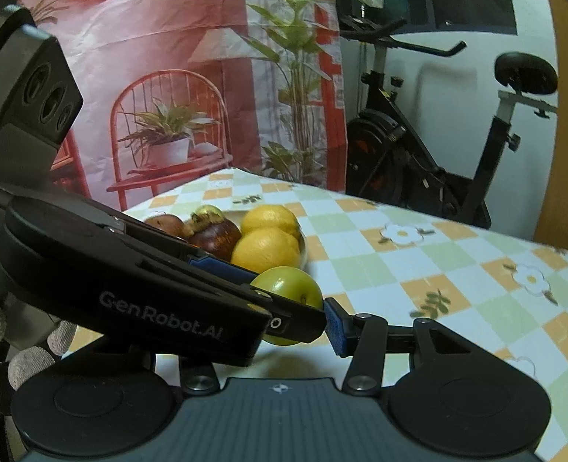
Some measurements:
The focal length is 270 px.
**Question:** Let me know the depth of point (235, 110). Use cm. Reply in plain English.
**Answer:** About 88 centimeters from the camera.

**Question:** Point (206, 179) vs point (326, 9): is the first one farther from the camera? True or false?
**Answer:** false

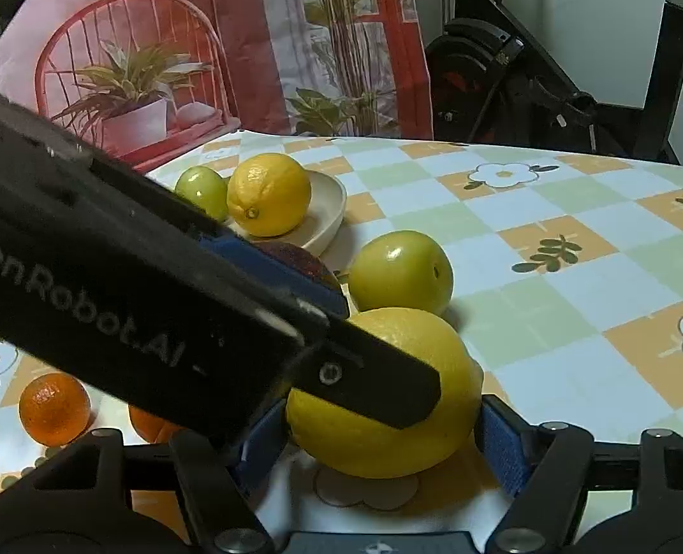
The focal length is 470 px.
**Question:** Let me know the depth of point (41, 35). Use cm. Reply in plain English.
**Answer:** About 69 centimeters from the camera.

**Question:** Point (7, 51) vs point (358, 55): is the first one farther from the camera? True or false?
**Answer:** false

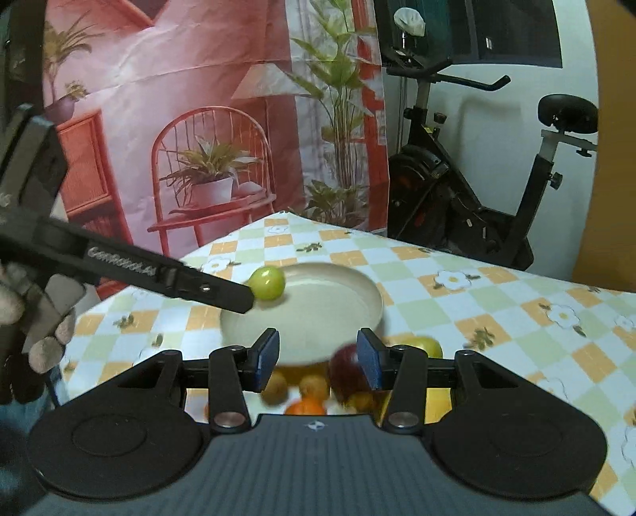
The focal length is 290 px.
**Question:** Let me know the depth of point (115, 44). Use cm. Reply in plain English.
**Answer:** About 55 centimeters from the camera.

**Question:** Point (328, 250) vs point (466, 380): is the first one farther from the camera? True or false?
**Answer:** true

